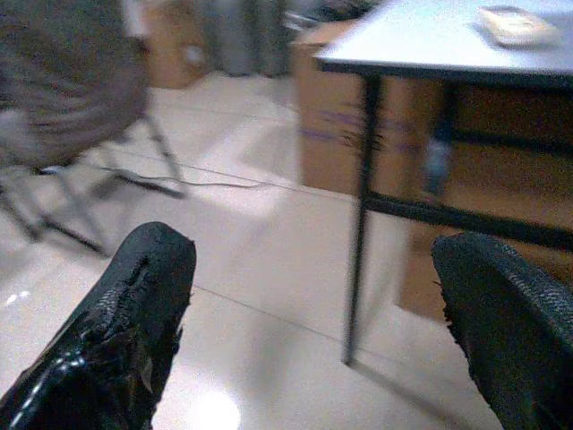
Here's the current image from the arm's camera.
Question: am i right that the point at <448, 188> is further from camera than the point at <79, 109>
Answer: no

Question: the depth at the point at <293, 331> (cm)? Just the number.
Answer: 93.2

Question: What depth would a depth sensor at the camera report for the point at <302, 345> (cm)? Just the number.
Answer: 90.1

